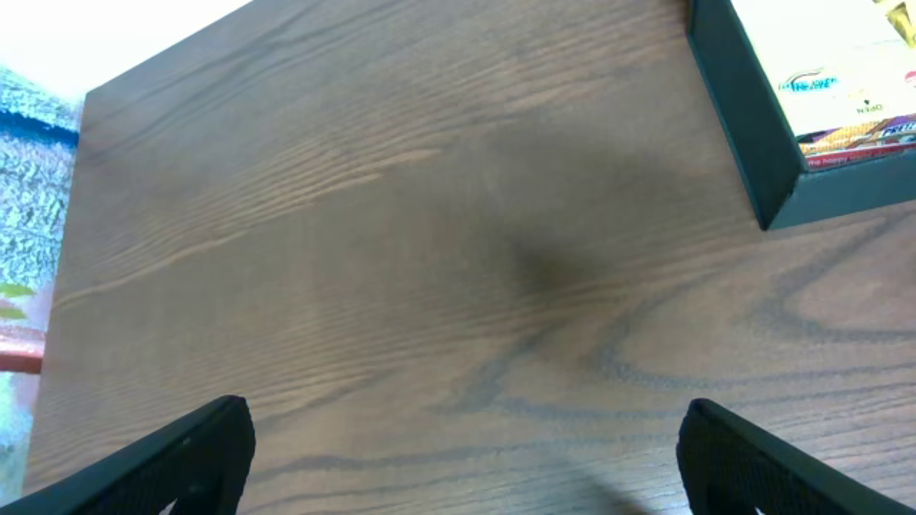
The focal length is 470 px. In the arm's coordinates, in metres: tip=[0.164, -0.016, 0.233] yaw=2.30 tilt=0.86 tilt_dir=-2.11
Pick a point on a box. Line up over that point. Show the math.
Box: at (853, 178)
Going straight down, the gripper lands at: (579, 428)
Error right in the picture ≈ 0.164 m
Error up in the picture ≈ 0.130 m
Picture right, in the arm's axes = (cos(yaw), sin(yaw)) = (cos(2.30), sin(2.30)) = (-0.666, 0.746)
Picture up, in the arm's axes = (-sin(yaw), cos(yaw)) = (-0.746, -0.666)
Move = error right * picture right + error up * picture up = 0.164 * (-0.666, 0.746) + 0.130 * (-0.746, -0.666) = (-0.206, 0.036) m
New position = tip + move = (0.164, -0.016) + (-0.206, 0.036) = (-0.042, 0.020) m
Distance to move = sqrt((-0.206)^2 + 0.036^2) = 0.209 m
Lined up already (within 0.02 m)? 0.209 >= 0.02, so no
